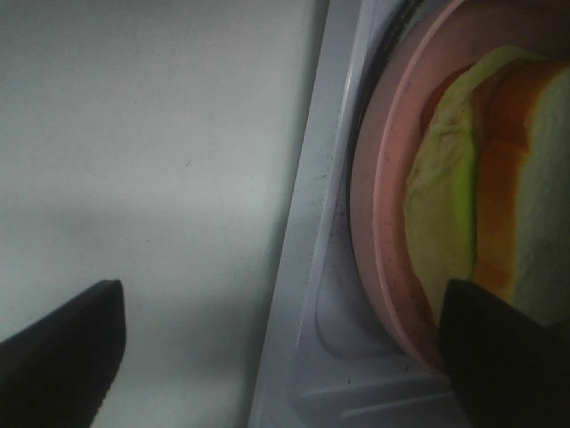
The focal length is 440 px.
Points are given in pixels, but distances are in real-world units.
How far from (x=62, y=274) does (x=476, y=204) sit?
205mm

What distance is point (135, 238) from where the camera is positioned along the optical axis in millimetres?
219

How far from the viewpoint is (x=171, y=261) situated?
23.0 centimetres

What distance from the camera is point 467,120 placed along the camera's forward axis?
0.228 metres

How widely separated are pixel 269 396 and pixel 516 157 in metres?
0.160

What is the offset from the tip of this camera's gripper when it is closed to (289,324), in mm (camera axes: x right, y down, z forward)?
(2, 23, 69)

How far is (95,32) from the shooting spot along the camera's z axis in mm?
197

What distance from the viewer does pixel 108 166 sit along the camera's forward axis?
20.8 centimetres

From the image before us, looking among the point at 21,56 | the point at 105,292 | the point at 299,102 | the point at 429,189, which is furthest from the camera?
the point at 299,102

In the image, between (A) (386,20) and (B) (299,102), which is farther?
(B) (299,102)

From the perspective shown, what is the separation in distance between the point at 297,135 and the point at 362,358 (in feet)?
0.436

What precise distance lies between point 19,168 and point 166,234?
0.071 meters

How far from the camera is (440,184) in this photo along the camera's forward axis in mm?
227

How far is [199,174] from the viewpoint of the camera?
231 millimetres

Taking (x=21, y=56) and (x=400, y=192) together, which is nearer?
(x=21, y=56)

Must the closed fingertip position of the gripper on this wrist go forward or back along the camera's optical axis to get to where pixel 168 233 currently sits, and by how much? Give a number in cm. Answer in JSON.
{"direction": "forward", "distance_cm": 10.7}

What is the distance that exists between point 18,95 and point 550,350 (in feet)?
0.665

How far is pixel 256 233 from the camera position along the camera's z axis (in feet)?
0.829

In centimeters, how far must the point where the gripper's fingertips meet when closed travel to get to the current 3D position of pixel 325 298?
12.1

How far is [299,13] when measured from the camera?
246mm

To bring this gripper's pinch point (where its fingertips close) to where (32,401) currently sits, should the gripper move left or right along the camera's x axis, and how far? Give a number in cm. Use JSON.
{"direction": "left", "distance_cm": 4.3}

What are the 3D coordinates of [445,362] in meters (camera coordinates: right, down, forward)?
(0.043, 0.044, 0.119)

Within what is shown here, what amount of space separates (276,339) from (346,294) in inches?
2.47

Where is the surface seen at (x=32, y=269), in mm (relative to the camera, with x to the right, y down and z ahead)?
(-111, 32, 198)

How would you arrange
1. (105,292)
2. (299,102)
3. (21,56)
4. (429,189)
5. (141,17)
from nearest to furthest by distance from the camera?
(105,292)
(21,56)
(141,17)
(429,189)
(299,102)

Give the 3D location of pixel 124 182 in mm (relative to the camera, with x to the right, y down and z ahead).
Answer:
(-76, -7, 212)
